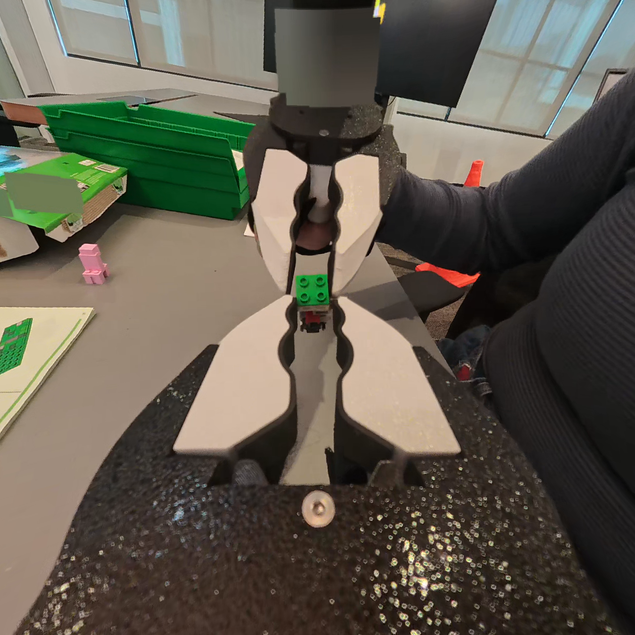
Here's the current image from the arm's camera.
> Which of the point at 443,178 and the point at 607,271 is at the greater distance from the camera? Tell me briefly.
Farther: the point at 443,178
> What's the depth to the point at 85,365? No need to be exact. Tell me briefly.
23 centimetres from the camera.
> Need depth of the point at 402,390 from the camera. No need to be exact. Tell me briefly.
That's 8 centimetres.
> Please report the distance between the lens and the point at 340,132. No need to be exact. Tell me briefly.
17 centimetres or so.
> Which of these two is further from the camera: the point at 254,320, the point at 383,378? Tell me briefly.
Farther: the point at 254,320
